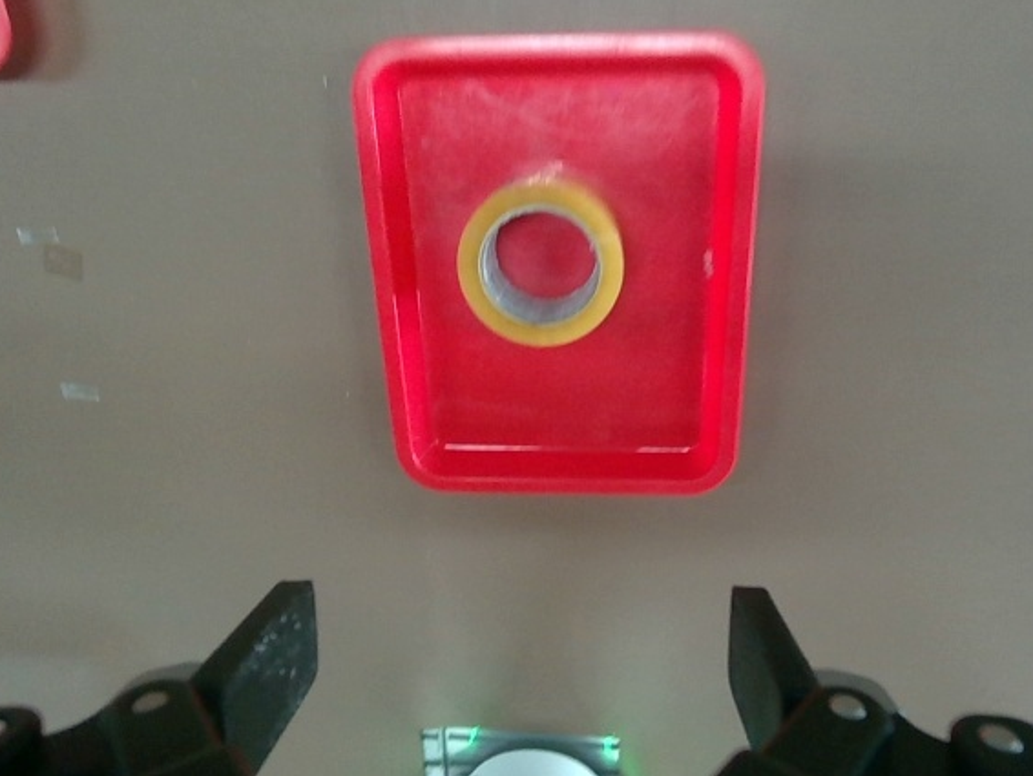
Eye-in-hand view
Am I right that the tray at x=409, y=272 is wider than 30 in?
(A) No
(B) Yes
=> (A) No
Estimate how far from the lens the tray at x=409, y=272 is.
(A) 78.4 in
(B) 20.5 in
(C) 40.1 in
(D) 153.2 in
=> (B) 20.5 in
Between the tape at x=539, y=265 and the tray at x=409, y=272, how far is it?
(A) 3.8 in
(B) 13.8 in
(C) 7.2 in
(D) 2.0 in
=> (A) 3.8 in
